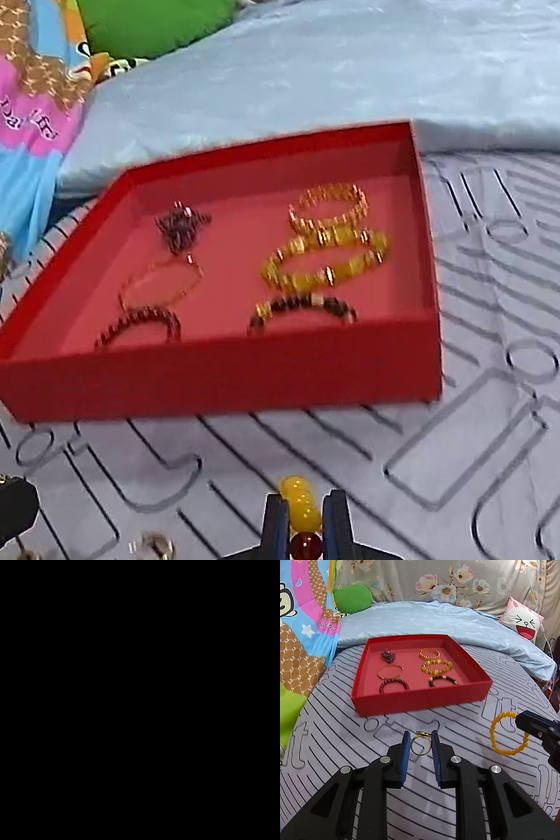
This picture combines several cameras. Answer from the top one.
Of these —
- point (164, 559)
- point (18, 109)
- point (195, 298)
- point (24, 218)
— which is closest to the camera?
point (164, 559)

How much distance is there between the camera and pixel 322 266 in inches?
13.29

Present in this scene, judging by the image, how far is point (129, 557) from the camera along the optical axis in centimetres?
20.2

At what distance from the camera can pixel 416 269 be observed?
0.313m

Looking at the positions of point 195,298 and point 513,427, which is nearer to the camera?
point 513,427

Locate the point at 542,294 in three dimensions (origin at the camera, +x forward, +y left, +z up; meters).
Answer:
(0.271, -0.141, -0.004)

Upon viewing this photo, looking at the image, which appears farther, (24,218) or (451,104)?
(24,218)

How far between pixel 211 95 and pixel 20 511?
1.807ft

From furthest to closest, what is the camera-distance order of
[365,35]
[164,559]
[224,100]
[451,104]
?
1. [365,35]
2. [224,100]
3. [451,104]
4. [164,559]

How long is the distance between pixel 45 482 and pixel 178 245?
205 millimetres

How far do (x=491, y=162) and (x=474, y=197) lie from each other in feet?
0.193

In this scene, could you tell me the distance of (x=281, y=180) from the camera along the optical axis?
1.419ft

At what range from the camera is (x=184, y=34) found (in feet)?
3.305

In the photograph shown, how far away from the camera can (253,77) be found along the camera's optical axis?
0.649 meters

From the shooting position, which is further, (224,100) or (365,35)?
(365,35)

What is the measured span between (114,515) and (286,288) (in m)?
0.165

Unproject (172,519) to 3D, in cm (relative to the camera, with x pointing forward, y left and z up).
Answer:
(21.4, 4.7, -10.1)

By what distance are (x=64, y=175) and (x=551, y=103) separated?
479 mm

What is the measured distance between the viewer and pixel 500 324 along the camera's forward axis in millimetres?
261

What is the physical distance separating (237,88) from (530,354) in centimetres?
48.9

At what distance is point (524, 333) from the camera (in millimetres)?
250

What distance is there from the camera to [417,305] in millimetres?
285

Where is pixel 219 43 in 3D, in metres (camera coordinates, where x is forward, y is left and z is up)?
(0.927, 0.113, 0.436)
